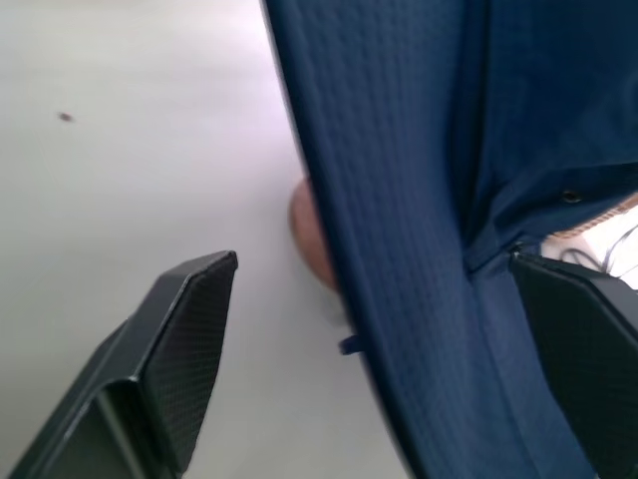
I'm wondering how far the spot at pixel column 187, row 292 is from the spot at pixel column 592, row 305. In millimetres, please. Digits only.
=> 73
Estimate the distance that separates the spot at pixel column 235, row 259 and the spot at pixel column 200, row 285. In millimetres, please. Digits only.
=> 19
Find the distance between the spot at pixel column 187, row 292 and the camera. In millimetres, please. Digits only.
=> 72
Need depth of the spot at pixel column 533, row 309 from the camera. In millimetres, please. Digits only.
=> 91
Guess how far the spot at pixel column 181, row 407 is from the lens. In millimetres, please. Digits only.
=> 68
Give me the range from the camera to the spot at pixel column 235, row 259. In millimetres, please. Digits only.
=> 95
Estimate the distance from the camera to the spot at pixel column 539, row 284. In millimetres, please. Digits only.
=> 88
